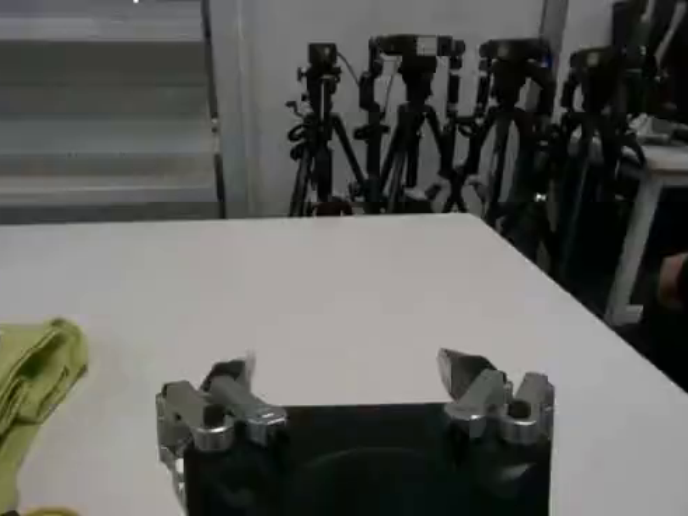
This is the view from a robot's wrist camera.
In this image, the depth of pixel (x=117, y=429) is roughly 33.9 centimeters.
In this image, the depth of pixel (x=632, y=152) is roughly 123.3 centimeters.
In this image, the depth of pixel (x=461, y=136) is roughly 150.9 centimeters.
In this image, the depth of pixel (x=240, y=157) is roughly 156.5 centimeters.
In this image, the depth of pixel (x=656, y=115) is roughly 154.6 centimeters.
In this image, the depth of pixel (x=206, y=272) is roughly 58.1 centimeters.
